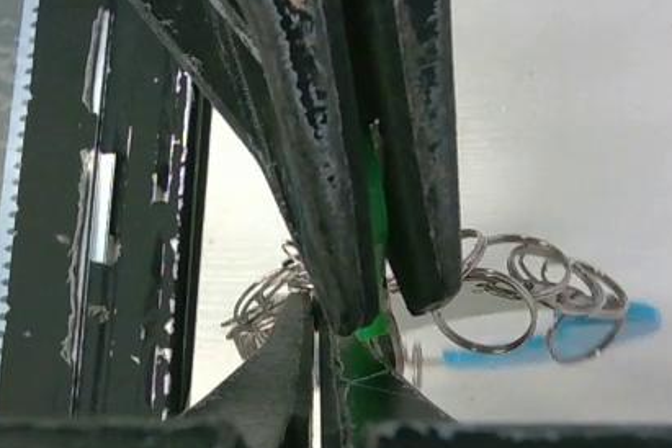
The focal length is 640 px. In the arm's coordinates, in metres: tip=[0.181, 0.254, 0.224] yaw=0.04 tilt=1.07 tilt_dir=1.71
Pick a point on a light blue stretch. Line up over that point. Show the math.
Light blue stretch: pixel (623, 322)
Going straight down, the gripper lands at: (387, 326)
Offset right in the image ~ 0.124 m
Offset up in the image ~ 0.001 m
Image right, in the arm's axes = (cos(yaw), sin(yaw)) = (cos(0.04), sin(0.04)) = (0.999, 0.040)
Image up, in the arm's axes = (-sin(yaw), cos(yaw)) = (-0.040, 0.999)
Move = offset right * image right + offset up * image up = 0.124 * (0.999, 0.040) + 0.001 * (-0.040, 0.999) = (0.124, 0.006) m
Target = tip + move = (0.181, 0.254) + (0.124, 0.006) = (0.305, 0.260) m
Length of the move = sqrt(0.124**2 + 0.006**2) = 0.124 m
Lined up before the move (within 0.02 m)? 0.124 >= 0.02, so no
